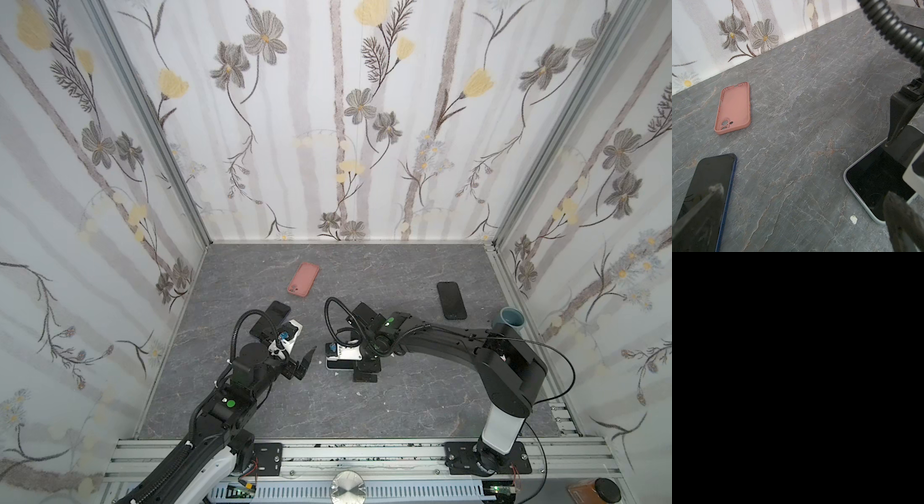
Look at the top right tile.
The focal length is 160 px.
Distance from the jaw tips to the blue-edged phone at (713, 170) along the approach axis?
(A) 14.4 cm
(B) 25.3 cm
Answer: A
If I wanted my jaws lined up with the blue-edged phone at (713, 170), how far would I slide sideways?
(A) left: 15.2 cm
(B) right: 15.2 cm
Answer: A
